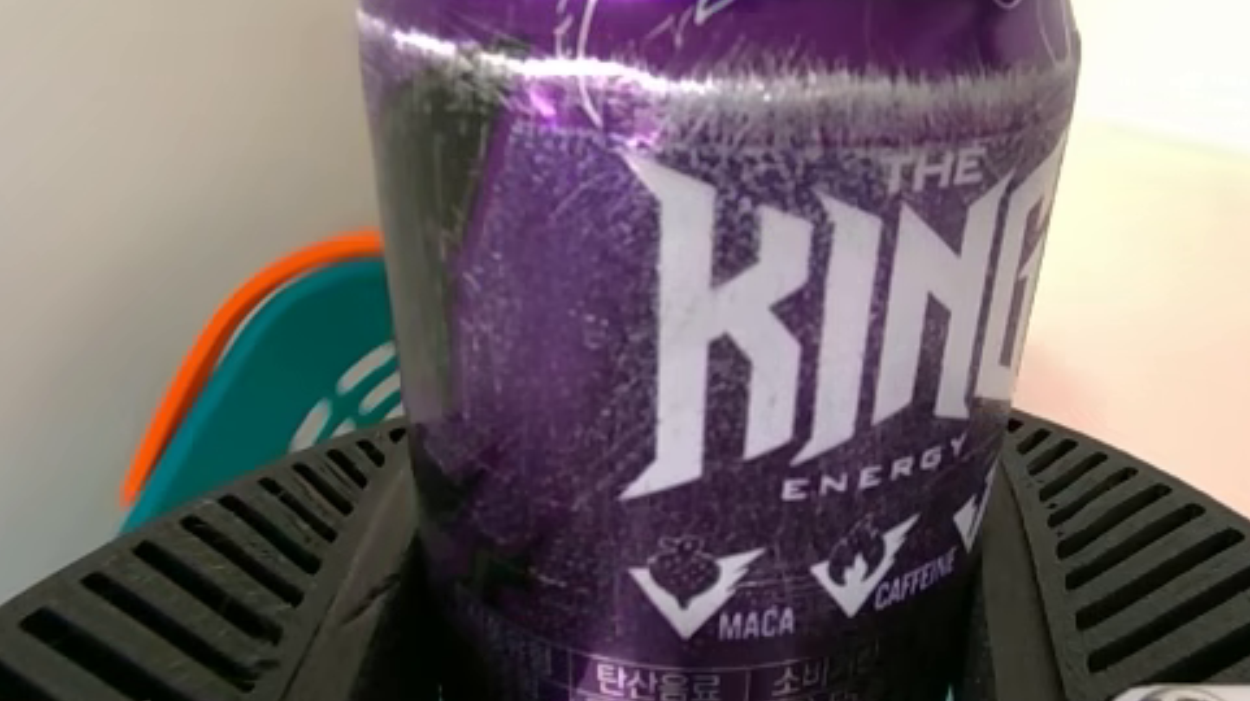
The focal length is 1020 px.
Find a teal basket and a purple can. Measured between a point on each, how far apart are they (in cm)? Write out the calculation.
Teal basket: pixel (310, 372), depth ≈ 37.2 cm
Purple can: pixel (718, 133), depth ≈ 6.3 cm
Offset in the image plane ≈ 16.9 cm
Depth offset = 37.2 - 6.3 = 30.9 cm
Distance = √(offset in the image plane² + depth offset²) = √(16.9² + 30.9²) = 35.2 cm
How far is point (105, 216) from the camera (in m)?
0.429
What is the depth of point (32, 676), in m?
0.076
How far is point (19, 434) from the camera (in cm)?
41.3
